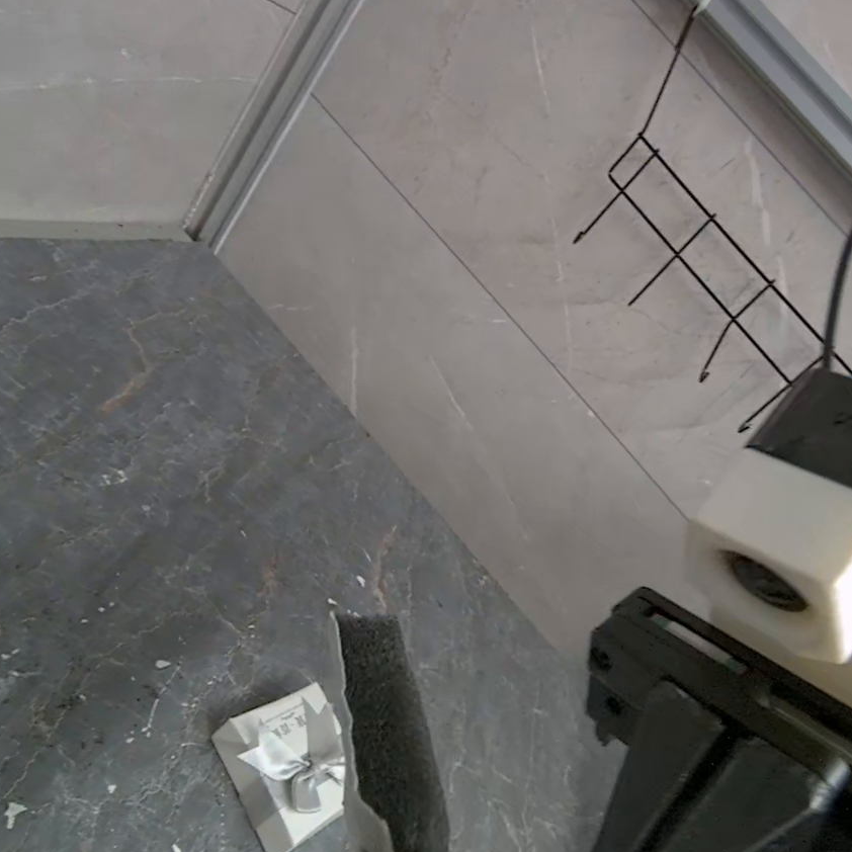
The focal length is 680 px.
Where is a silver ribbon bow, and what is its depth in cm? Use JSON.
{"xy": [287, 765], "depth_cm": 39.1}
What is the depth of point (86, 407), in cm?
49.5
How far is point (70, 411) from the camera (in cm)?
48.2
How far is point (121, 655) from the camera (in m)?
0.397
